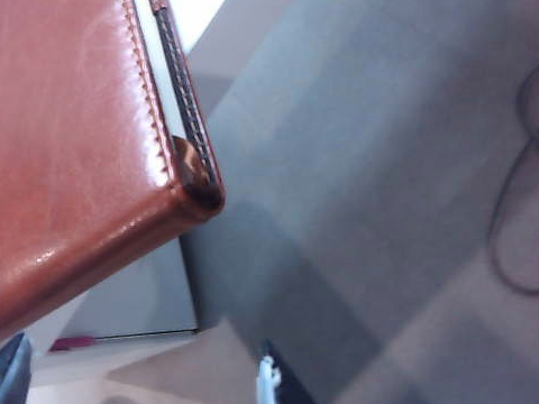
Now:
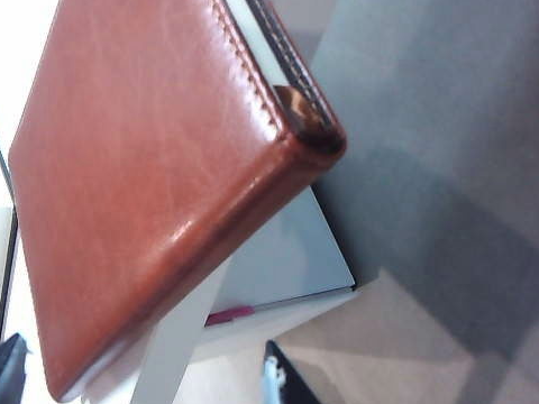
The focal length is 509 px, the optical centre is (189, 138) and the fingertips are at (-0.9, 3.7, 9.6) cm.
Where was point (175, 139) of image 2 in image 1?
[67, 164]
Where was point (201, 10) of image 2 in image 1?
[121, 50]
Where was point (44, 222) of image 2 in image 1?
out of view
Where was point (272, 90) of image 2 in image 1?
[171, 140]
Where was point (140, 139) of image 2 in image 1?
[29, 155]
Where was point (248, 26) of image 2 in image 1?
[161, 76]
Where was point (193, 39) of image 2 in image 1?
[108, 74]
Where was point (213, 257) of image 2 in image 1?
[79, 284]
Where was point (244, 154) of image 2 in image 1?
[132, 193]
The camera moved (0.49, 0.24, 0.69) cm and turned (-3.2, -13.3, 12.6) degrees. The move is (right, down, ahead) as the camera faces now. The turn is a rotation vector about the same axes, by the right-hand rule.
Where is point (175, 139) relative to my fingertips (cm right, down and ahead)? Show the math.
In image 1: (67, 164)
Lens distortion: small
Corrected for the turn = (67, 164) rotated by (3.2, 13.3, -12.6) degrees = (192, 148)
Disparity in x = 192 - 175 = 17 px
Pixels from centre = 192 - 189 = 3 px
Depth = (focal length * move right - pixels from centre * move ahead) / disparity = (509 * 0.49 - 3 * 0.69) / 17 = (249.41 - 2.07) / 17 = 247.34 / 17 = 14.5 cm
Right of the camera = (x - centre x) * depth / focal length = (175 - 189) * 14.5 / 509 = -0.4 cm
Down from the camera = (y - centre y) * depth / focal length = (139 - 138) * 14.5 / 509 = 0.0 cm
Offset = (right, down, depth) - fingertips = (-0.4, 0.0, 14.5) - (-0.9, 3.7, 9.6) = (0.5, -3.7, 4.9) cm
Between the fingers? no
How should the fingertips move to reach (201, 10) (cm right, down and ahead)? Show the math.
In image 1: (121, 50)
Lens distortion: small
Corrected for the turn = (121, 50) rotated by (3.2, 13.3, -12.6) degrees = (218, 25)
Disparity in x = 218 - 201 = 17 px
Pixels from centre = 218 - 189 = 29 px
Depth = (focal length * move right - pixels from centre * move ahead) / disparity = (509 * 0.49 - 29 * 0.69) / 17 = (249.41 - 20.01) / 17 = 229.4 / 17 = 13.5 cm
Right of the camera = (x - centre x) * depth / focal length = (201 - 189) * 13.5 / 509 = 0.3 cm
Down from the camera = (y - centre y) * depth / focal length = (10 - 138) * 13.5 / 509 = -3.4 cm
Offset = (right, down, depth) - fingertips = (0.3, -3.4, 13.5) - (-0.9, 3.7, 9.6) = (1.2, -7.1, 3.9) cm
Between the fingers? no
